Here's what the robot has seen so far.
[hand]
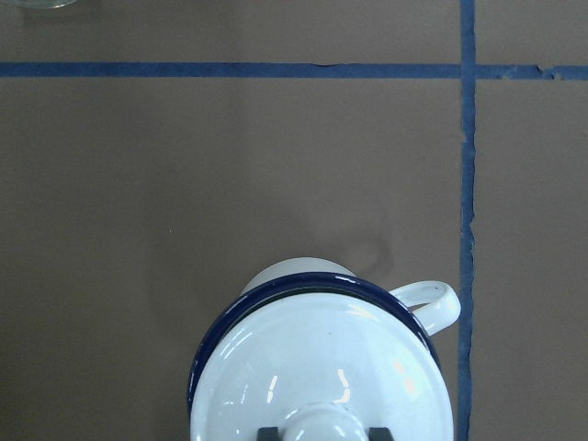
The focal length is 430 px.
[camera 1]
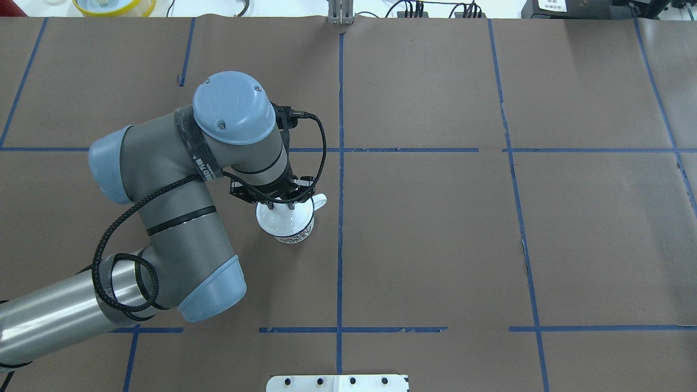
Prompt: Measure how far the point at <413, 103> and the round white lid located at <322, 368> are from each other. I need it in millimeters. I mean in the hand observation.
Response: 199

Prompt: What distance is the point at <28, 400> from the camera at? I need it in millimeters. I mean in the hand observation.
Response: 285

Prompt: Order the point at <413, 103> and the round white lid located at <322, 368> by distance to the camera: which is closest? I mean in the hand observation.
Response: round white lid located at <322, 368>

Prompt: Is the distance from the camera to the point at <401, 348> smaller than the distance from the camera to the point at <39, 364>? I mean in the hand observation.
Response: yes

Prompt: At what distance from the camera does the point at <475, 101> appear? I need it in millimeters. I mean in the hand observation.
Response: 284

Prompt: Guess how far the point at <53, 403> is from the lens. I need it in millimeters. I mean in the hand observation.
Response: 285

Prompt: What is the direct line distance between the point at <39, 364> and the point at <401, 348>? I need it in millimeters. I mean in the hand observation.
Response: 250

